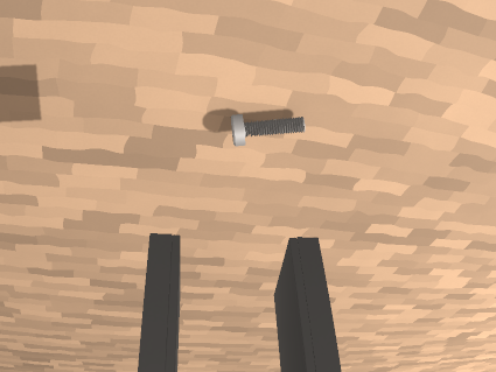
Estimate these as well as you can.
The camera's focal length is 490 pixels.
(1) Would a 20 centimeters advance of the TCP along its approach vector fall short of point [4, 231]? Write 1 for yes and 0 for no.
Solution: 0
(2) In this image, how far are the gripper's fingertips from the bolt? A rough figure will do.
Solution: 7 centimeters
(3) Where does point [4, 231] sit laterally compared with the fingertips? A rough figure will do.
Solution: 10 centimeters to the left
